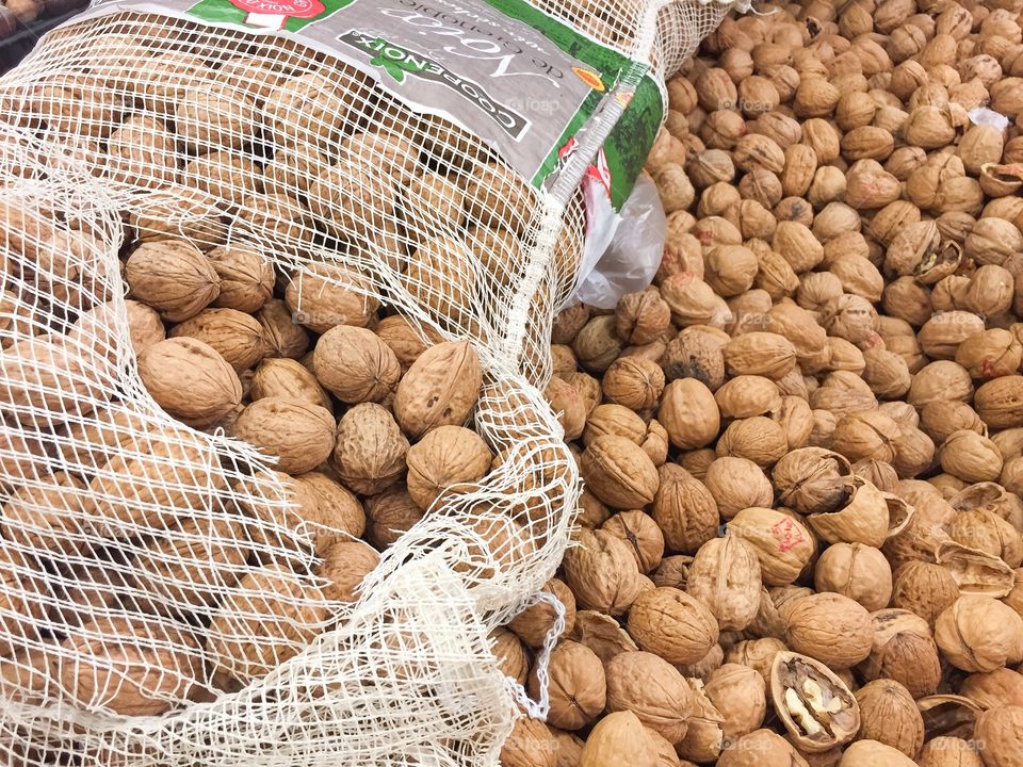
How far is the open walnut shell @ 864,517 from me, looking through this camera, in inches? 16.9 in
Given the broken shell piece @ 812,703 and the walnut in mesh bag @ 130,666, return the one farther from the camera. The broken shell piece
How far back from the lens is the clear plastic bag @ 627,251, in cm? 50.0 cm
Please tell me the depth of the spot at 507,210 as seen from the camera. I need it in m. 0.401 m
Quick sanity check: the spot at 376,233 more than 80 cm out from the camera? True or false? False
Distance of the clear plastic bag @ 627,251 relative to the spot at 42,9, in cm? 33.6 cm
